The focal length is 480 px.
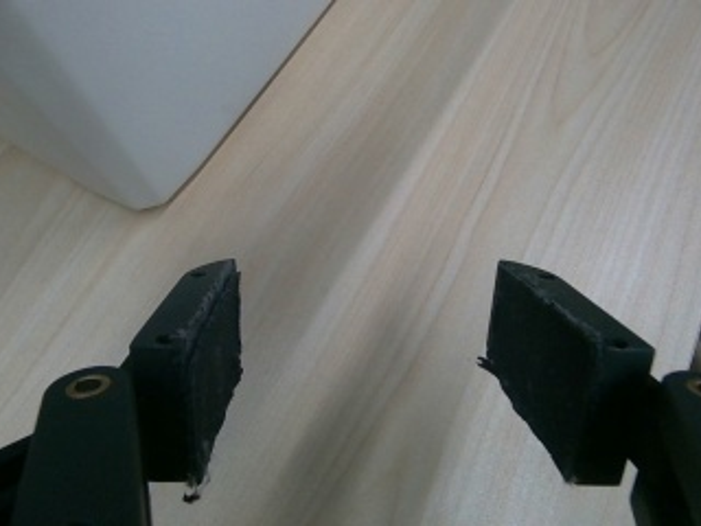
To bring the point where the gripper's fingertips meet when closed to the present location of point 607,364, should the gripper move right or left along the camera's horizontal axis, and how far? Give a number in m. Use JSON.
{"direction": "right", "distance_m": 0.034}

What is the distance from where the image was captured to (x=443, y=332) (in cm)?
16.3

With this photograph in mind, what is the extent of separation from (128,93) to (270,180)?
6.6 cm

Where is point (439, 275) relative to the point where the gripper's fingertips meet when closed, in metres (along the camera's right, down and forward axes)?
(0.028, -0.003, 0.057)

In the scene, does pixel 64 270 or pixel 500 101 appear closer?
pixel 64 270

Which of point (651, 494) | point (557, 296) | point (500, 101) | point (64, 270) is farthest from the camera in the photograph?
point (500, 101)

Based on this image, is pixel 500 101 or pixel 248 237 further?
pixel 500 101

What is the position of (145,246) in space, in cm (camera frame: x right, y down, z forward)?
(-7.6, -0.6, 17.2)

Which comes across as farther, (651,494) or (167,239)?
(167,239)

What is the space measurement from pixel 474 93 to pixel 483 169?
0.036 m

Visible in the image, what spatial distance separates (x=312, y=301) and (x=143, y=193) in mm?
69

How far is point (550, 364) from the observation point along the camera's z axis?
0.083 metres

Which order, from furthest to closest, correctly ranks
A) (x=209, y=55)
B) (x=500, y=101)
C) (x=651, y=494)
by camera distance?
1. (x=500, y=101)
2. (x=209, y=55)
3. (x=651, y=494)

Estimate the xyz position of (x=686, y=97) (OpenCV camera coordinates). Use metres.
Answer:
(0.136, -0.067, 0.199)

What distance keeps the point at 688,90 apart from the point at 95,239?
24.2 cm

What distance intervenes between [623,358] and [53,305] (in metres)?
0.173

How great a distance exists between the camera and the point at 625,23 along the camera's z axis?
0.212 metres

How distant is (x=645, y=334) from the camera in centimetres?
16.5

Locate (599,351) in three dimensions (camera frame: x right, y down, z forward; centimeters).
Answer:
(3.6, 1.3, 7.2)

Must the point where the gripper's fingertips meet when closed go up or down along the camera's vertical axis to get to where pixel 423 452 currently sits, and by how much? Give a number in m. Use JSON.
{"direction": "down", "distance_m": 0.052}

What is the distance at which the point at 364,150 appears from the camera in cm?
18.7

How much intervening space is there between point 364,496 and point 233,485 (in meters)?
0.041

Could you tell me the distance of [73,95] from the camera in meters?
0.110

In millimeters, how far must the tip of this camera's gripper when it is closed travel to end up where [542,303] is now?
41

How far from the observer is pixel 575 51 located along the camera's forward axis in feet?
0.676

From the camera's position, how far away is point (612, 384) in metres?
0.072

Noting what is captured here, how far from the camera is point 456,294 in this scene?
0.168m
